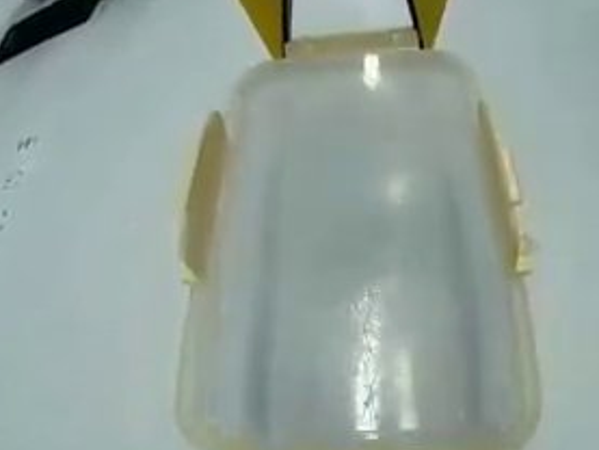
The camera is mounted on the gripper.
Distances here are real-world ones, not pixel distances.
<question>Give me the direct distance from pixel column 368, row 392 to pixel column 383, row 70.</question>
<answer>The distance is about 14.2 centimetres.</answer>
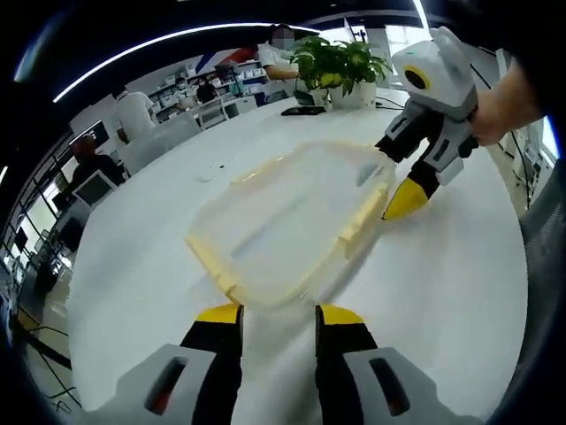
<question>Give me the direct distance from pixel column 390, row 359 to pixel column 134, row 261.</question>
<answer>The distance is about 32.6 centimetres.</answer>
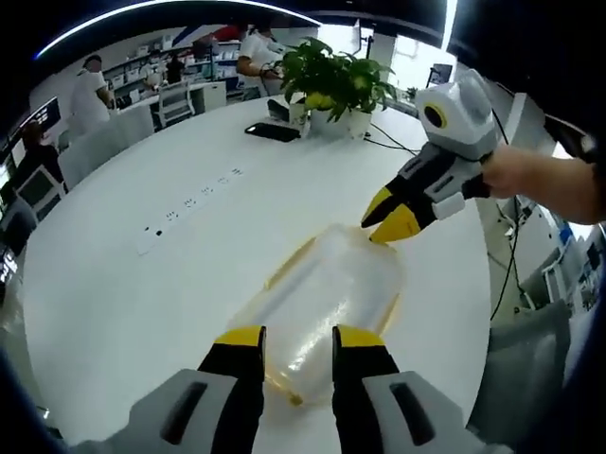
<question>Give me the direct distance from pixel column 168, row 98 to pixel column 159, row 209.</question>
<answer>The distance is about 277.7 centimetres.</answer>
